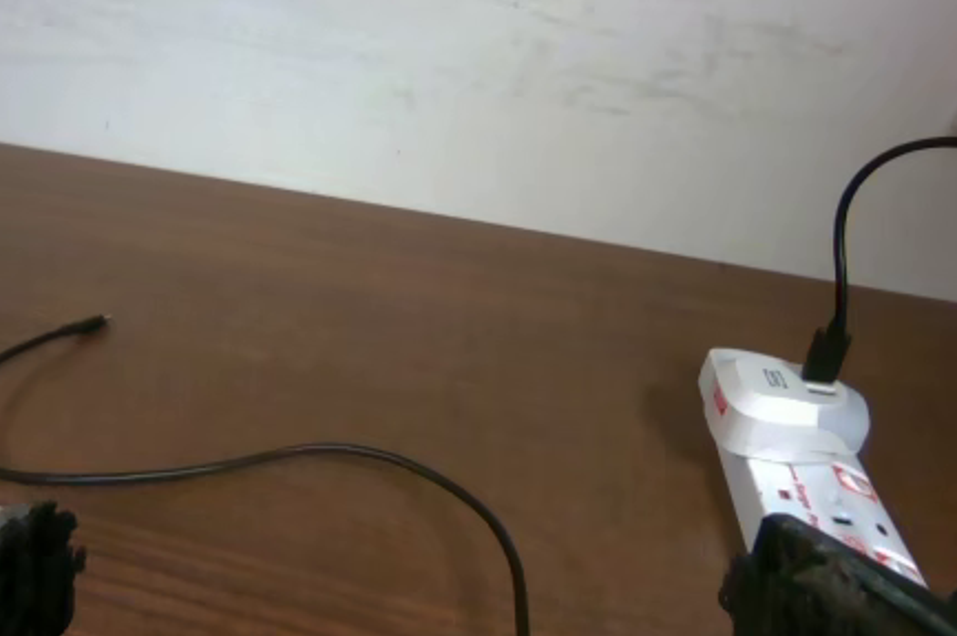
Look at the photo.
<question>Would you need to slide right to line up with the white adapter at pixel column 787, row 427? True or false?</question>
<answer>true</answer>
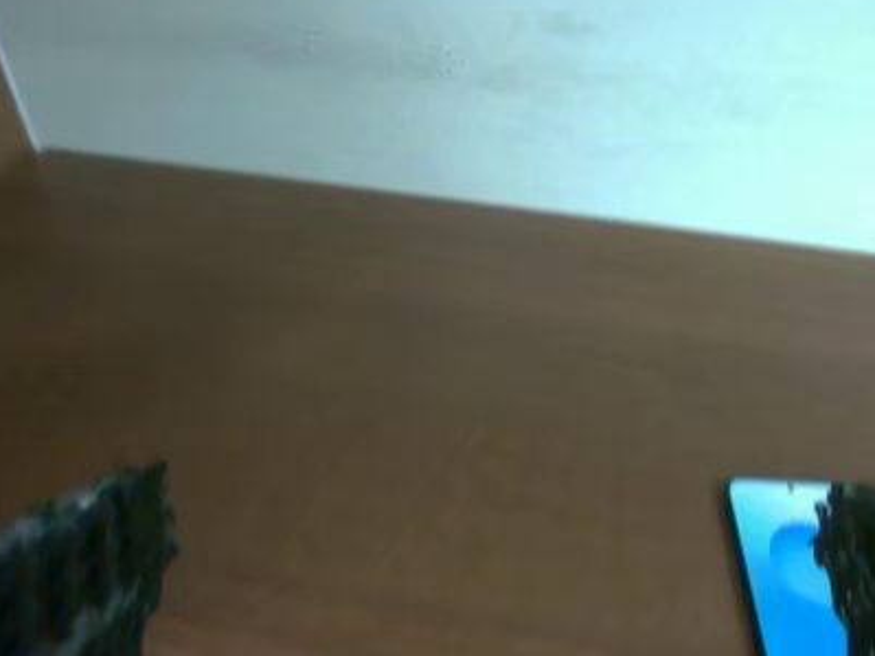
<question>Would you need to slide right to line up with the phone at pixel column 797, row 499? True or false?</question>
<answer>true</answer>
